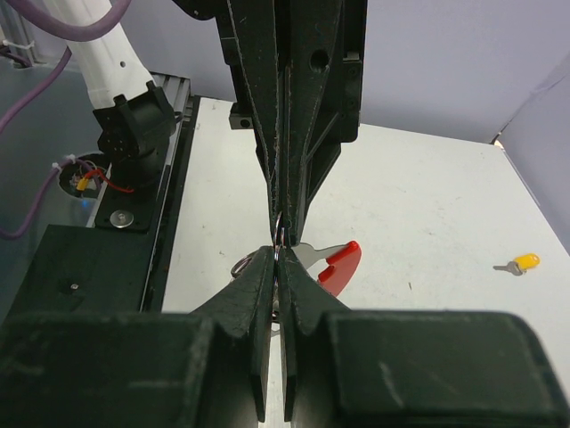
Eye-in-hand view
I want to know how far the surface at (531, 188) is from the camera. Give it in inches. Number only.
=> 29.6
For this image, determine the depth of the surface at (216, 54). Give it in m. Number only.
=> 0.683
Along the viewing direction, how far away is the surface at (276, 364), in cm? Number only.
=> 40.8
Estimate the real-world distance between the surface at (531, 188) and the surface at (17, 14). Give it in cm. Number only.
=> 104.7
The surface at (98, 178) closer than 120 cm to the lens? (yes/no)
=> Yes
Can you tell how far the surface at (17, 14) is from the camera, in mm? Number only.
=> 598
